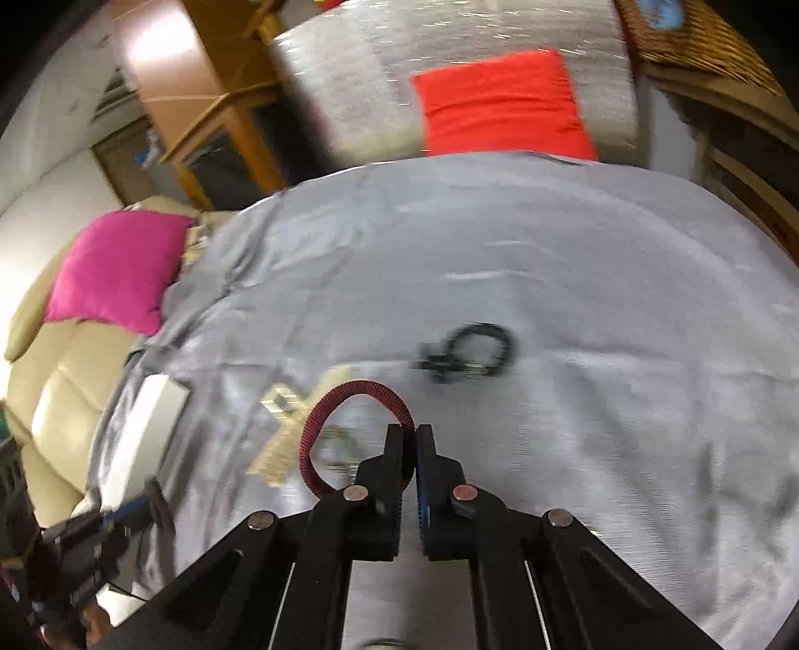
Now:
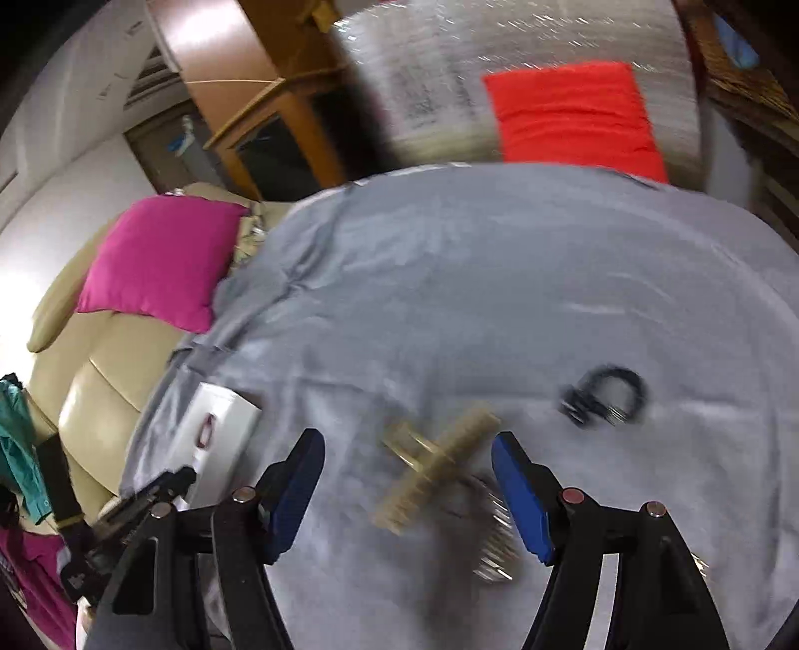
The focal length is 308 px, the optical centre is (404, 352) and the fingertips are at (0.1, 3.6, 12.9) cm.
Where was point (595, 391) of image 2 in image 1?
[453, 348]
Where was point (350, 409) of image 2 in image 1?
[253, 384]
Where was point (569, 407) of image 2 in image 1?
[426, 365]
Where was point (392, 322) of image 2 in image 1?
[295, 307]
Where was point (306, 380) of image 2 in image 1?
[225, 365]
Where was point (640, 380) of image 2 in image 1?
[509, 335]
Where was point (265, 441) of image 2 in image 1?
[189, 420]
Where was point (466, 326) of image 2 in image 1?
[356, 304]
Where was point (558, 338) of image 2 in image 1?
[431, 304]
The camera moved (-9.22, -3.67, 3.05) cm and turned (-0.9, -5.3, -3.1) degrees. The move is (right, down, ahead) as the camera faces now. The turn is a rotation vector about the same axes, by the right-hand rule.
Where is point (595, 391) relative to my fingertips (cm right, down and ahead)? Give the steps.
In image 1: (453, 348)
Lens distortion: too large to triangulate
Depth by eye ≈ 21.9 cm
Right of the camera ≈ 15.8 cm
Down from the camera ≈ 3.3 cm
Offset = (right, down, depth) - fingertips = (15.8, 3.3, 21.9) - (0.1, 3.6, 12.9) = (15.7, -0.3, 9.0) cm
Between the fingers? no
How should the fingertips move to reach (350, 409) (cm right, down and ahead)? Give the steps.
In image 1: (253, 384)
Lens distortion: too large to triangulate
Depth by eye ≈ 31.4 cm
Right of the camera ≈ -5.6 cm
Down from the camera ≈ 6.0 cm
Offset = (right, down, depth) - fingertips = (-5.6, 6.0, 31.4) - (0.1, 3.6, 12.9) = (-5.7, 2.4, 18.5) cm
Between the fingers? no
